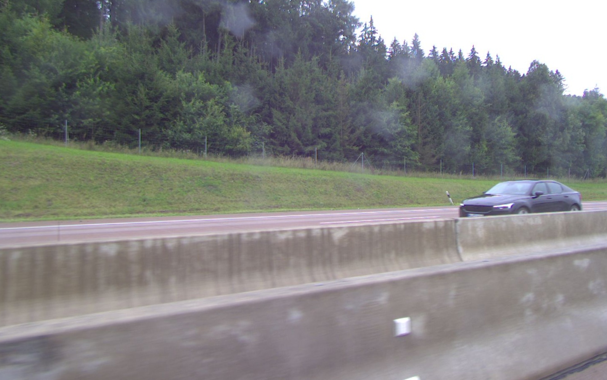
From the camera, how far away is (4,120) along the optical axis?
30.0 metres

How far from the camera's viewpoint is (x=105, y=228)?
12485 millimetres

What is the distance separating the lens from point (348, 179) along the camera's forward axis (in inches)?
1306

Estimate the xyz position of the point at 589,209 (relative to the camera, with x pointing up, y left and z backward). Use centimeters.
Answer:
(-37, -570, -831)

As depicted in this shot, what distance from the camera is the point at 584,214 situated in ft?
27.1

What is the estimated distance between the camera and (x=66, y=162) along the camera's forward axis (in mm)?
24554

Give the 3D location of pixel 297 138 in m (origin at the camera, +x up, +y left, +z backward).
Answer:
(4.68, 0.57, -39.06)

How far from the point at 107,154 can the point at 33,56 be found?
12.1m

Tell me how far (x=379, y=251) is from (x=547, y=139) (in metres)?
62.4

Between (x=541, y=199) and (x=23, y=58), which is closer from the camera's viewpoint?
(x=541, y=199)

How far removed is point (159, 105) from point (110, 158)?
32.9 feet

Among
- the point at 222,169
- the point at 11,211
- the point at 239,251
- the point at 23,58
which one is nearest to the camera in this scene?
the point at 239,251

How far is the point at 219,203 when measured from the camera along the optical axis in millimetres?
24603

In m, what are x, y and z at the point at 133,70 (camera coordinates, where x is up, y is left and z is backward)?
(9.63, 14.23, -34.17)

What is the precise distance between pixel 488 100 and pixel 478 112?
3.66m

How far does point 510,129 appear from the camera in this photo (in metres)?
52.3

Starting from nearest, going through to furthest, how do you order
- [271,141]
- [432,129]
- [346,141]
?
[271,141], [346,141], [432,129]

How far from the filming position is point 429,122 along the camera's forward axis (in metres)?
50.0

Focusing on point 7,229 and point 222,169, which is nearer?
point 7,229

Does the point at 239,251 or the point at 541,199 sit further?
the point at 541,199

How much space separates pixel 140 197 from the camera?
23250 mm

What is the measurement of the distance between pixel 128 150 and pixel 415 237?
2955 centimetres

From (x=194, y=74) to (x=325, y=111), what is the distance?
517 inches
